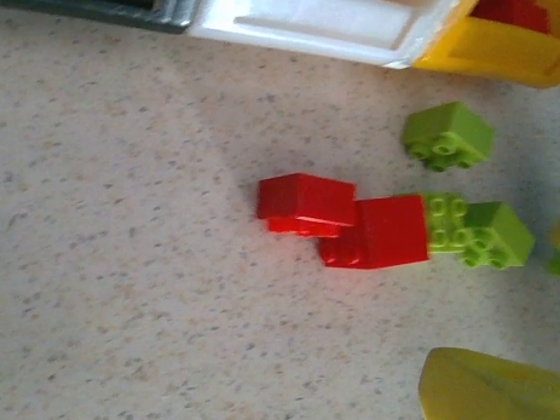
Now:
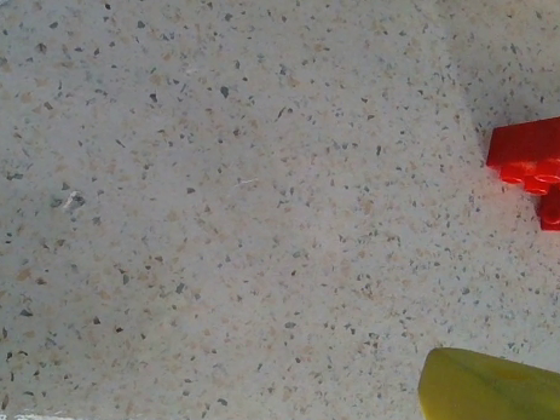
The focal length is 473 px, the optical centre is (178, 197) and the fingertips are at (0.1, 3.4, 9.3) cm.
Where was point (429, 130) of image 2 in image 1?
[187, 199]
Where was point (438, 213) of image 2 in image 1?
[209, 278]
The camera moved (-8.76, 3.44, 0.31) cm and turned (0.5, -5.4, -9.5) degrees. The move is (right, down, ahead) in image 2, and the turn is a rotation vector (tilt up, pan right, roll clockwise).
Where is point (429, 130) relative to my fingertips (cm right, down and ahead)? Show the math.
Match in image 1: (187, 199)
Lens distortion: small
Without the rotation = (187, 199) rotated by (-0.5, 5.4, 9.5) degrees = (231, 208)
Shift in x = 231 - 429 = -198 px
Pixels from centre = 231 - 178 = 53 px
Depth = (focal length * move right - pixels from centre * move ahead) / shift = (473 * (-8.76) - 53 * 0.31) / (-198) = (-4143.48 - 16.43) / (-198) = -4159.91 / (-198) = 21.0 cm
Right of the camera = (x - centre x) * depth / focal length = (429 - 178) * 21.0 / 473 = 11.1 cm
Down from the camera = (y - centre y) * depth / focal length = (130 - 197) * 21.0 / 473 = -3.0 cm
Offset = (right, down, depth) - fingertips = (11.1, -3.0, 21.0) - (0.1, 3.4, 9.3) = (11.0, -6.4, 11.7) cm
If I closed now, would that point be between the fingertips? no
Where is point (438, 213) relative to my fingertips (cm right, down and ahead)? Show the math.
Match in image 1: (209, 278)
Lens distortion: small
Without the rotation = (209, 278) rotated by (-0.5, 5.4, 9.5) degrees = (240, 291)
Shift in x = 240 - 438 = -198 px
Pixels from centre = 240 - 178 = 62 px
Depth = (focal length * move right - pixels from centre * move ahead) / shift = (473 * (-8.76) - 62 * 0.31) / (-198) = (-4143.48 - 19.22) / (-198) = -4162.7 / (-198) = 21.0 cm
Right of the camera ≈ 11.7 cm
Down from the camera ≈ 0.7 cm
Offset = (right, down, depth) - fingertips = (11.7, 0.7, 21.0) - (0.1, 3.4, 9.3) = (11.6, -2.7, 11.7) cm
If I closed now, would that point be between the fingertips? no
